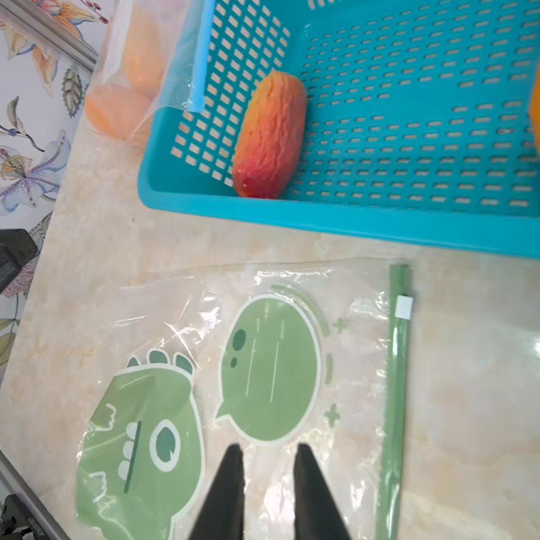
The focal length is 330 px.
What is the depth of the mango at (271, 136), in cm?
27.7
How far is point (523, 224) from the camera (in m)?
0.12
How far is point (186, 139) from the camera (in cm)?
28.3
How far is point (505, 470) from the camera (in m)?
0.18
